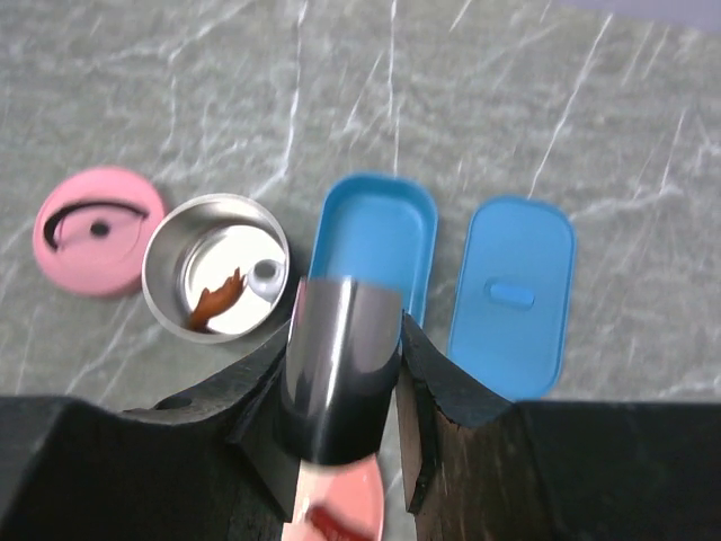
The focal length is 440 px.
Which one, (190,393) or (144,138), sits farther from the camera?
(144,138)

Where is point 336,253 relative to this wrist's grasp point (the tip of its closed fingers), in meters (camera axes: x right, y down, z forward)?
(-0.025, -0.032, 0.265)

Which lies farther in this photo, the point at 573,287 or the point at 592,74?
the point at 592,74

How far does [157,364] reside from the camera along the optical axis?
399 millimetres

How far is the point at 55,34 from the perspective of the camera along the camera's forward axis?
47.2 cm

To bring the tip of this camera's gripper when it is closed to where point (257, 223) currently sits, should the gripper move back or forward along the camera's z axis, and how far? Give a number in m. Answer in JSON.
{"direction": "forward", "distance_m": 0.247}

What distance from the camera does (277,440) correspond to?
0.082 metres

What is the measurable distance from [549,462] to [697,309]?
19.10 inches

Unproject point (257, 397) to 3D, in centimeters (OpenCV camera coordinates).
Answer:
(-2.1, 2.4, 8.3)

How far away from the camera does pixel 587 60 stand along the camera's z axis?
471 millimetres

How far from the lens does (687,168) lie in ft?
1.459

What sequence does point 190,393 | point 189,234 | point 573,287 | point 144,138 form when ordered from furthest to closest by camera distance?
1. point 144,138
2. point 573,287
3. point 189,234
4. point 190,393

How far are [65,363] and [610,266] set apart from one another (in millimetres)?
514

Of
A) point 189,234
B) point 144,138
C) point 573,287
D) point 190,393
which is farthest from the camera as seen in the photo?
point 144,138

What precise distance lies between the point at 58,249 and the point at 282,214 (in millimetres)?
206

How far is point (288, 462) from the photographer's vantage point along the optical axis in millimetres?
93

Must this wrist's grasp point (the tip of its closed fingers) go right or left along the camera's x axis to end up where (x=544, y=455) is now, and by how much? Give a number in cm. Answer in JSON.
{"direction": "right", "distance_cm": 1.8}

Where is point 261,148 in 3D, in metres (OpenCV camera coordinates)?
(-0.107, -0.120, 0.445)

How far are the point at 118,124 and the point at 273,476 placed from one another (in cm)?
47.7

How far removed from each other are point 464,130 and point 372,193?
12.1 cm

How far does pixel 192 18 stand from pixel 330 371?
1.695 ft

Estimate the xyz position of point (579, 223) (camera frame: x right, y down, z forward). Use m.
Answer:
(0.206, -0.043, 0.431)

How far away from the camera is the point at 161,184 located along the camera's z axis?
43.6cm

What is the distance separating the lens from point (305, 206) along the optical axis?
432 millimetres

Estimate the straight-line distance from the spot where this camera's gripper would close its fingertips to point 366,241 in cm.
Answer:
27.3

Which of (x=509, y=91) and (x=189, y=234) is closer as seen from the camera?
(x=189, y=234)

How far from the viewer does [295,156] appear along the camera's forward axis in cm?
44.3
